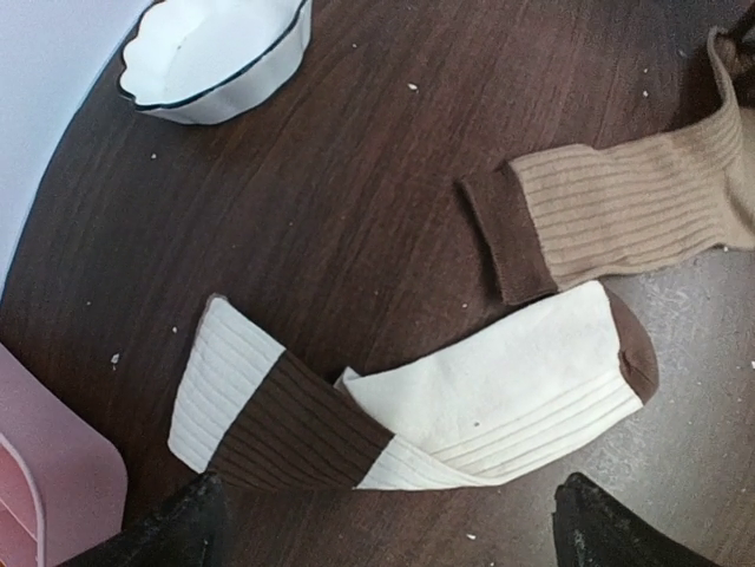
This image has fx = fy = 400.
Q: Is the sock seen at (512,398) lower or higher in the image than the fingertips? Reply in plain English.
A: The sock seen at (512,398) is higher in the image.
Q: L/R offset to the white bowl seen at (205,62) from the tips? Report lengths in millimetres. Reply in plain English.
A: 131 mm left.
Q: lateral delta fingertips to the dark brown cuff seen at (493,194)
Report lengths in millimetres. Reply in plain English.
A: Just about 53 mm right.
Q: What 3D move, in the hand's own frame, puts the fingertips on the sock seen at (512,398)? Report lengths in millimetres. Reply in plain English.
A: It's 58 mm right, 32 mm down and 81 mm forward in the gripper's frame.
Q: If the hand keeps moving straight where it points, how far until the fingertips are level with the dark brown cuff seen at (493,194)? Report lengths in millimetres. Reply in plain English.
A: Approximately 141 mm.
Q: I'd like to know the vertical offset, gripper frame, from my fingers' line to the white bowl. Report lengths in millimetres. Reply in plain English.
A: It's 143 mm up.
